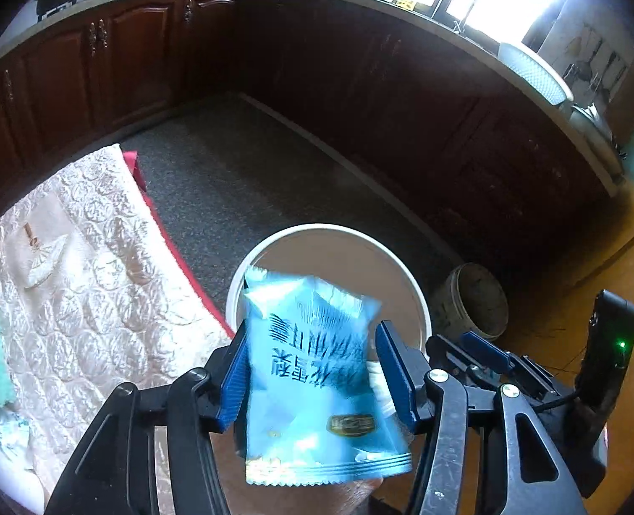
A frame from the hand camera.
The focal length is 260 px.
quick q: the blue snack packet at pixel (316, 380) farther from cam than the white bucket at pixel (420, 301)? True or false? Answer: False
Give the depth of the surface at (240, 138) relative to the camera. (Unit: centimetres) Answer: 115 cm
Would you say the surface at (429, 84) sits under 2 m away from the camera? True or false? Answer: True
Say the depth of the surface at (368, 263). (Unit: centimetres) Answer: 39 cm
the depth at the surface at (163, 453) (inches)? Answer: 4 in
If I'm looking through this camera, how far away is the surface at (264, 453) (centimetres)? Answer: 7 cm
